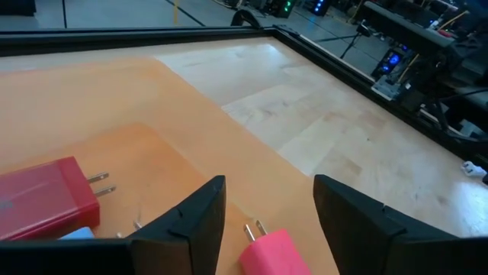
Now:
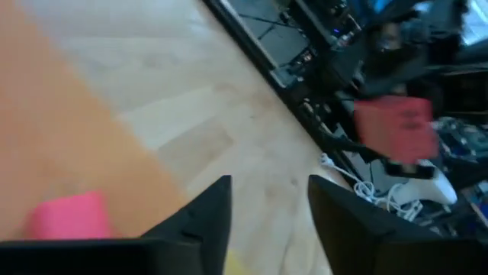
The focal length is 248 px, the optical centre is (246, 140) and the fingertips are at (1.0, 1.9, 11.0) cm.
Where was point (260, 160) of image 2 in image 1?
[395, 183]
